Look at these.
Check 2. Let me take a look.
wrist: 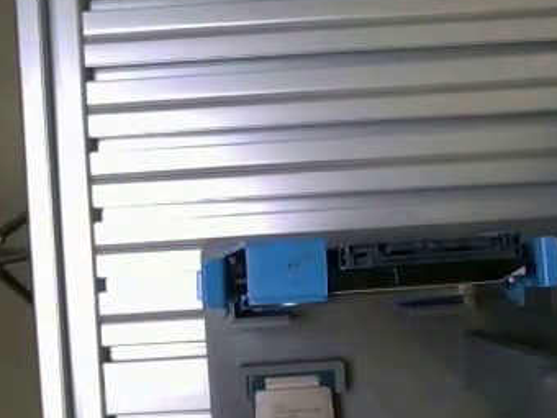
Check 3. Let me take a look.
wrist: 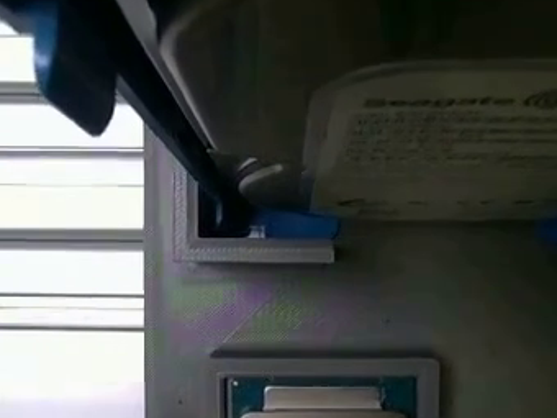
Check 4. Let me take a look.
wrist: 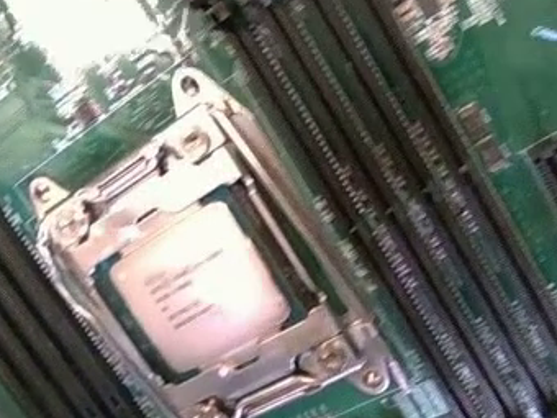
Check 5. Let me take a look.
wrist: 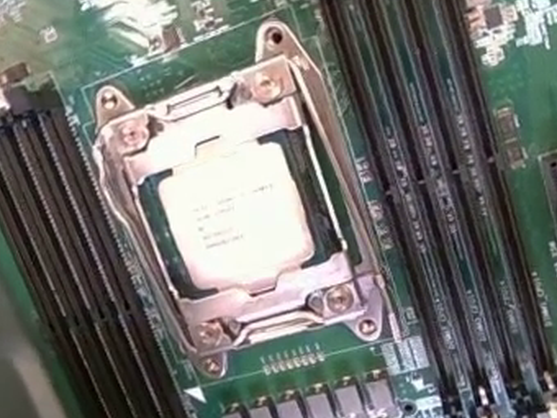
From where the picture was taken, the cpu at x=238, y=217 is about 8.0 inches away.
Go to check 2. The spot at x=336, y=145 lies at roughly 14.5 inches from the camera.
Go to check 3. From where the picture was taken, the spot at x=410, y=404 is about 6.0 inches away.
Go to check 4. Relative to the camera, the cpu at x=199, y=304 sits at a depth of 7.1 inches.
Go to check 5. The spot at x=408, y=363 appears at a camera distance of 8.3 inches.
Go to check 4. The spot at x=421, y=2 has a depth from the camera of 6.2 inches.
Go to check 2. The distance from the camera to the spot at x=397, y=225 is 14.4 inches.
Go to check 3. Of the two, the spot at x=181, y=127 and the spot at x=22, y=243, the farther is the spot at x=22, y=243.
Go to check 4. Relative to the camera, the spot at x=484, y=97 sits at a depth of 6.3 inches.
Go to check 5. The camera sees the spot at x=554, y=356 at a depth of 7.9 inches.
